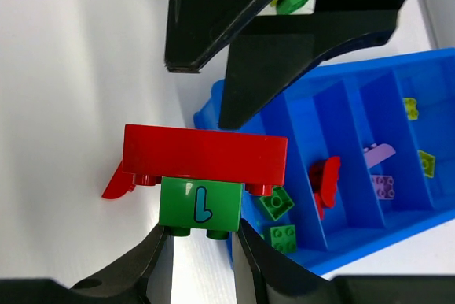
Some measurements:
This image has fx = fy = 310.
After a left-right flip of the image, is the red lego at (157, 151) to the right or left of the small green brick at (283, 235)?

right

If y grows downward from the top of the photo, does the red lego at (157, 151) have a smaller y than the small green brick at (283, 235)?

yes

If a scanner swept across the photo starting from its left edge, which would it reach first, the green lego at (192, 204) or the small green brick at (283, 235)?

the green lego

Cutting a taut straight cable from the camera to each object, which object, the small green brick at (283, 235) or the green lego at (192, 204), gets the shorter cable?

the green lego

